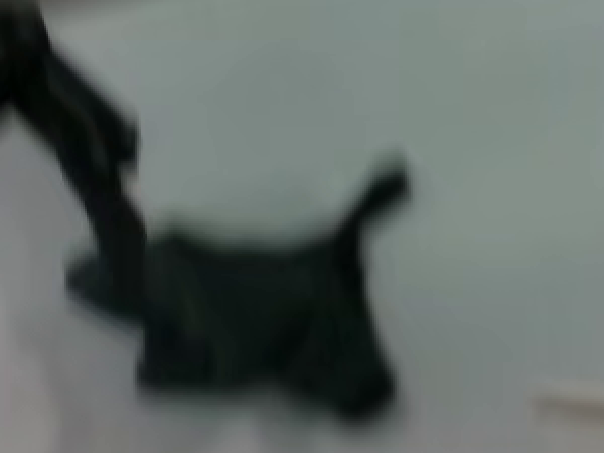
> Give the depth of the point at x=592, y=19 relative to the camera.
approx. 54.7 centimetres
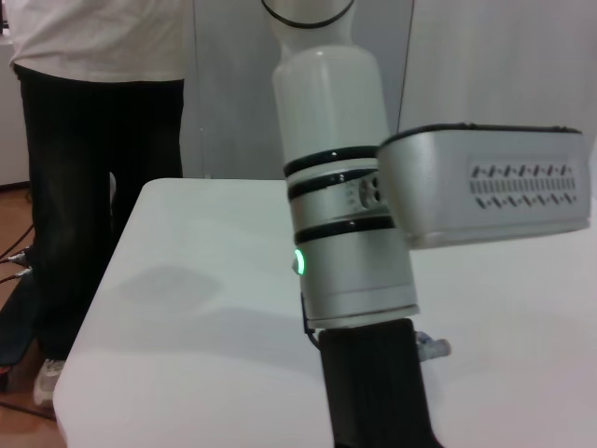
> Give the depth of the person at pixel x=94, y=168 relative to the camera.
approx. 136.4 centimetres
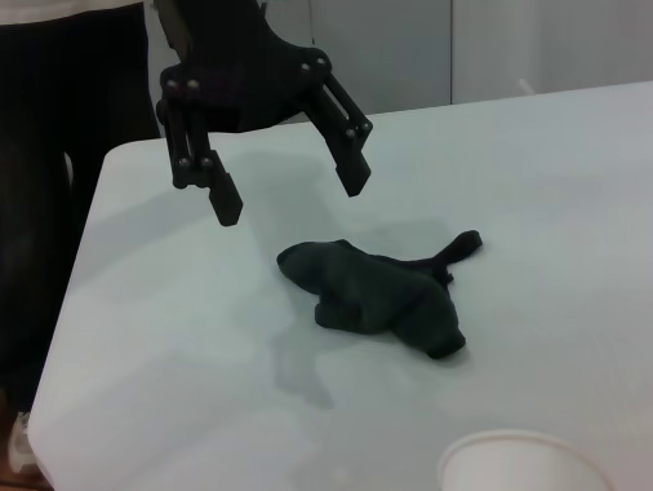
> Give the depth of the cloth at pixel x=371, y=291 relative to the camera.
approx. 45.5 centimetres
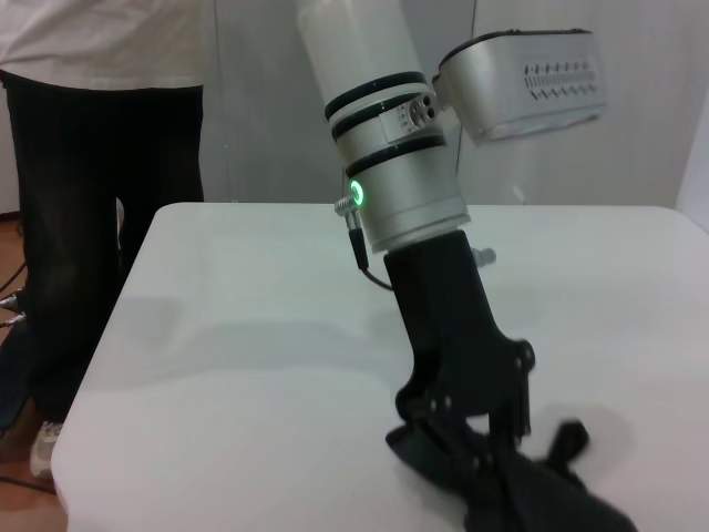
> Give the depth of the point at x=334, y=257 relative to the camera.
approx. 63.1 centimetres
